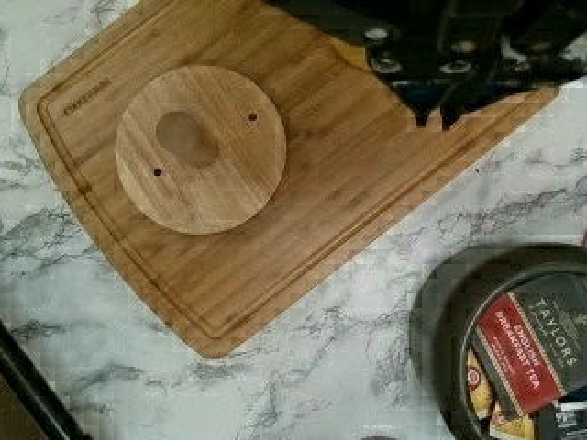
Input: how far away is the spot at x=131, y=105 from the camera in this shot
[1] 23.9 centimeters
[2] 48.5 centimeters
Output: 2
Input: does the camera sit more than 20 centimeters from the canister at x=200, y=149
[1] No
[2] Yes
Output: 2
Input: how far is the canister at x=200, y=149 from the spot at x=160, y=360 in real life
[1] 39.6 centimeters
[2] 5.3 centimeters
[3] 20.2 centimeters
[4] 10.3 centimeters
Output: 3
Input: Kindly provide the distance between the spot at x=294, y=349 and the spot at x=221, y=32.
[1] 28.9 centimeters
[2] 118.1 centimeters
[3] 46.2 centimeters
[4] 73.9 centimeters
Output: 1
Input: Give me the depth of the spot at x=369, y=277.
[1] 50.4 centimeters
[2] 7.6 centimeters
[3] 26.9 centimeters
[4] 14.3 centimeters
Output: 1
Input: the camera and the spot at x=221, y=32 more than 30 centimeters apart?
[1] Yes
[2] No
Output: 1
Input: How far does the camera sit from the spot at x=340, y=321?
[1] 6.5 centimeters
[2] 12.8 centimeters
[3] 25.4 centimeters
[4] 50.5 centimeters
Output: 4
